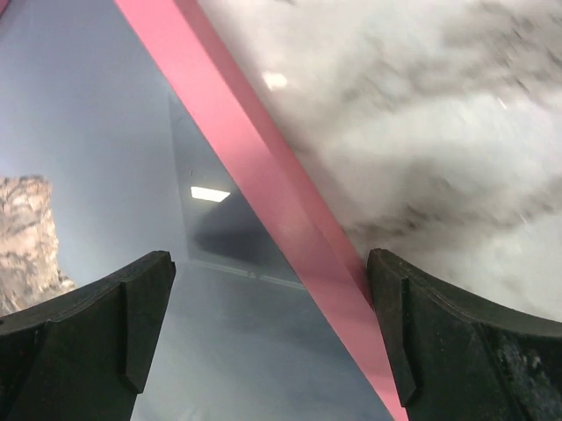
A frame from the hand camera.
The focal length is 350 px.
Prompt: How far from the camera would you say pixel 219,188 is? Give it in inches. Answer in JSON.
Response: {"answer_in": 6.4}

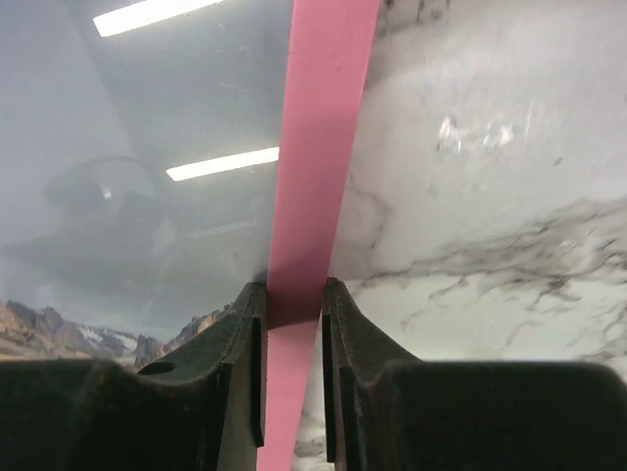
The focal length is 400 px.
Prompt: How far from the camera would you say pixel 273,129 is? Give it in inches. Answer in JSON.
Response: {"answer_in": 5.1}

